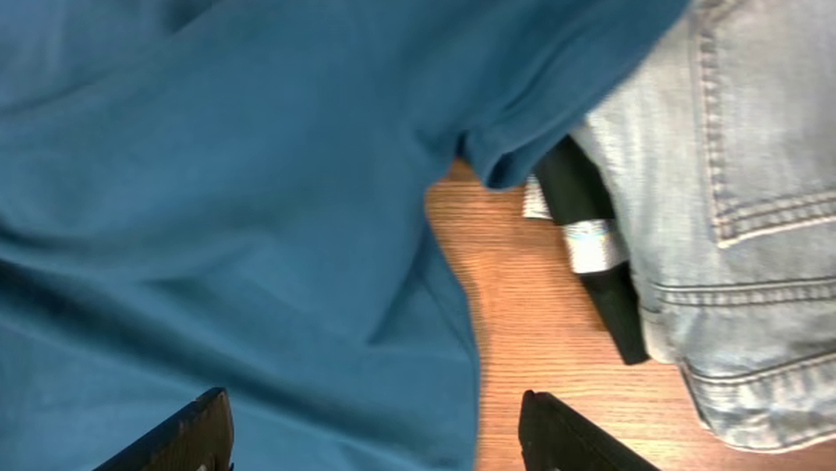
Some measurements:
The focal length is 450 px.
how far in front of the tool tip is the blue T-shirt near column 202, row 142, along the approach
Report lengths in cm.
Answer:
Roughly 18.9 cm.
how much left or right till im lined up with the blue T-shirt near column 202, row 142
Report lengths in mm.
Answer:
Left by 107 mm.
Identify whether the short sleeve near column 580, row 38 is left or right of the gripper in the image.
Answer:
Right.
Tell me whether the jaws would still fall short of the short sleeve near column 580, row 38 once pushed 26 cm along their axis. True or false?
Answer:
False.
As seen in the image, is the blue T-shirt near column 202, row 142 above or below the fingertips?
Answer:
Above.
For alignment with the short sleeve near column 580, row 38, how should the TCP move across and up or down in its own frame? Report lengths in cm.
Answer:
Right by 8.1 cm / up by 7.2 cm.
